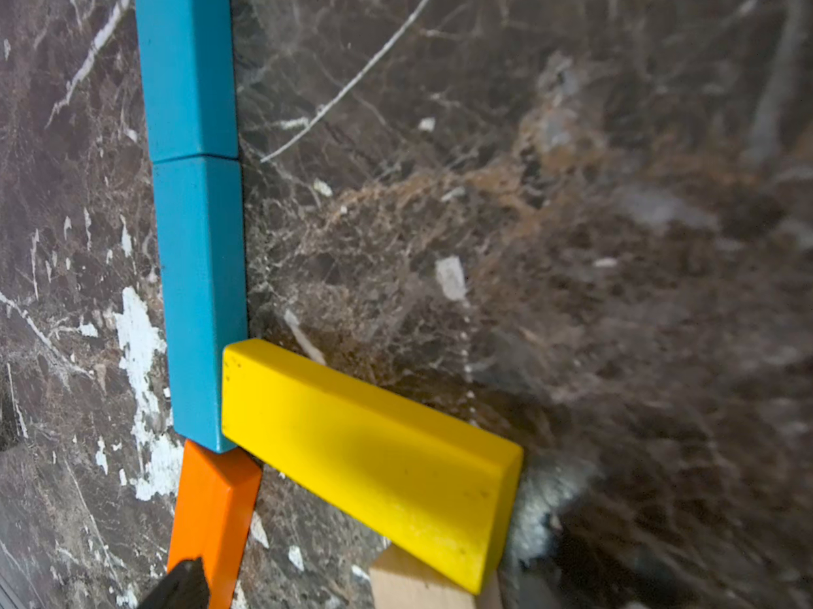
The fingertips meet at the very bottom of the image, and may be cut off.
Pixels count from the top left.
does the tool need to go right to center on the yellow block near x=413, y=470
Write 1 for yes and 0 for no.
1
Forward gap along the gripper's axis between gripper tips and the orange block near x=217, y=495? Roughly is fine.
0.05 metres in the pointing direction.
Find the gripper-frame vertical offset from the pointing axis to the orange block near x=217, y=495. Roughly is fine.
For the arm to point straight at the orange block near x=217, y=495, its up/down shift in the tool frame is 0.03 metres down.
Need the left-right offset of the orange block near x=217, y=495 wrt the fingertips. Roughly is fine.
0.05 metres left to line up with the orange block near x=217, y=495.
